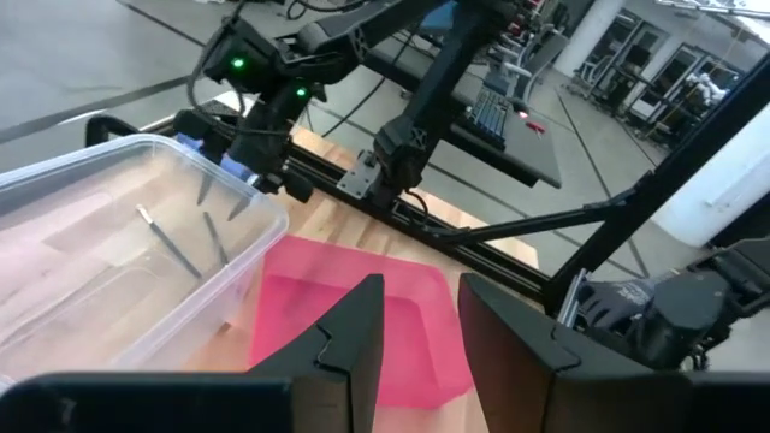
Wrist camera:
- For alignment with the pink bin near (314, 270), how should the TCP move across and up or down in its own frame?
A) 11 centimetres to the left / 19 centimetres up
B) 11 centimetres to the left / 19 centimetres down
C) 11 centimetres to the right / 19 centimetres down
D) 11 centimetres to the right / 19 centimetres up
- B
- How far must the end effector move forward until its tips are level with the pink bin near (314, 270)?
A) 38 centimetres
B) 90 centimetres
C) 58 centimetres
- A
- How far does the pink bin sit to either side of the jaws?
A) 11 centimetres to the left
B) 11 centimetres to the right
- A
